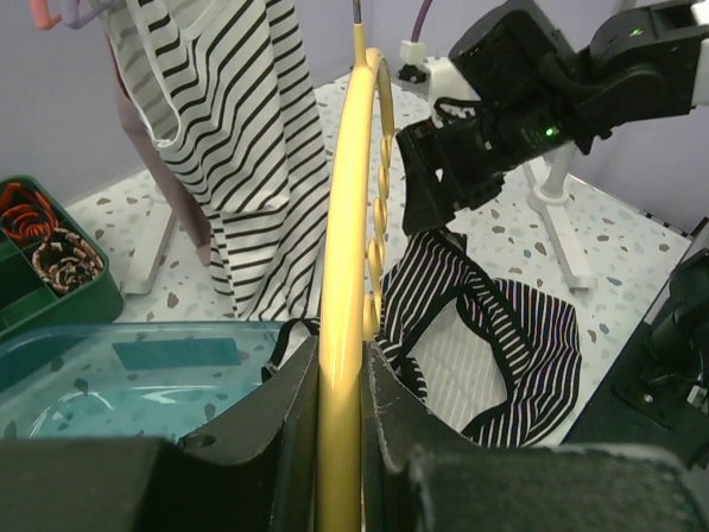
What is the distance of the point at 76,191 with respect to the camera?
70.2cm

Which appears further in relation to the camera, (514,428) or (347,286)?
(514,428)

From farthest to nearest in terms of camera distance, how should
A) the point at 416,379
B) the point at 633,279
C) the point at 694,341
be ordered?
the point at 633,279 → the point at 694,341 → the point at 416,379

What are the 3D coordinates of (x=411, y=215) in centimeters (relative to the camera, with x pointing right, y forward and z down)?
(6.1, 49.0, -5.3)

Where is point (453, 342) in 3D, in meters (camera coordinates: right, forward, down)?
(0.114, 0.530, 0.088)

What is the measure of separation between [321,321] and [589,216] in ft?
2.351

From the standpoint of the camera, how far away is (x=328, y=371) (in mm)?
114

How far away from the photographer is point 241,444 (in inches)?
2.65

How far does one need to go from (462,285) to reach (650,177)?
44.8 cm

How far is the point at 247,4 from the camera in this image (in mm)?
462

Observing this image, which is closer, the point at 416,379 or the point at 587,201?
the point at 416,379

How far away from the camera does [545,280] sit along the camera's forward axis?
2.082 feet

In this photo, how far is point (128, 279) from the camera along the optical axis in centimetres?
58.0

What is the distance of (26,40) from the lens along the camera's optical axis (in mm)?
562

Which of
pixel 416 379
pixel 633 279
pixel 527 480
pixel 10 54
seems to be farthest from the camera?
pixel 633 279

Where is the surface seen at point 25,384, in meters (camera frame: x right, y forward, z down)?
(-0.338, 0.480, 0.122)

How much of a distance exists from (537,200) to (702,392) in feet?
1.114

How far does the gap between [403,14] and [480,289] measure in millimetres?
658

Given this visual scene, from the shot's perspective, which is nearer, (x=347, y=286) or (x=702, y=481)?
(x=347, y=286)

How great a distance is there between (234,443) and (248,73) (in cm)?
48.3

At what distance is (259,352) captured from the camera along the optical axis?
493mm

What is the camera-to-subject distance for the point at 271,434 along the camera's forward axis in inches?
2.89

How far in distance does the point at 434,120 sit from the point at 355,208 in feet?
1.156
